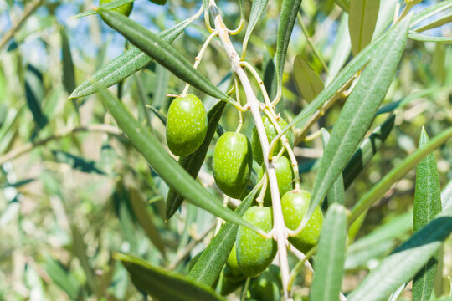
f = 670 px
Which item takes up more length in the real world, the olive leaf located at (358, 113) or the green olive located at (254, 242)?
The olive leaf.
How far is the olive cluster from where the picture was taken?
Approx. 23.4 centimetres.
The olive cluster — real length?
Approx. 6.7 centimetres.
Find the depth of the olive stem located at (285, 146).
Approx. 22.7 centimetres.
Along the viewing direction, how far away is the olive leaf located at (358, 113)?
Approx. 19.9 centimetres.
